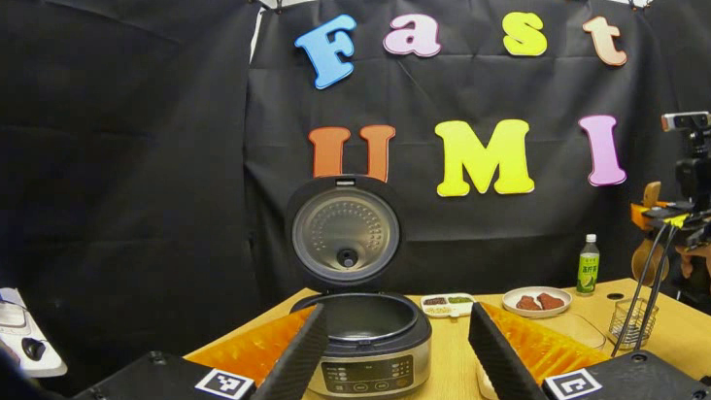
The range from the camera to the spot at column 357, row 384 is 33.9 centimeters.
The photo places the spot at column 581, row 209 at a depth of 81.7 centimeters.
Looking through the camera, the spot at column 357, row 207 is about 50.5 centimeters away.
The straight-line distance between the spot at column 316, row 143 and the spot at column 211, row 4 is 84.0 centimeters.
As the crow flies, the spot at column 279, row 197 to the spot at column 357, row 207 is 67.6 centimeters.
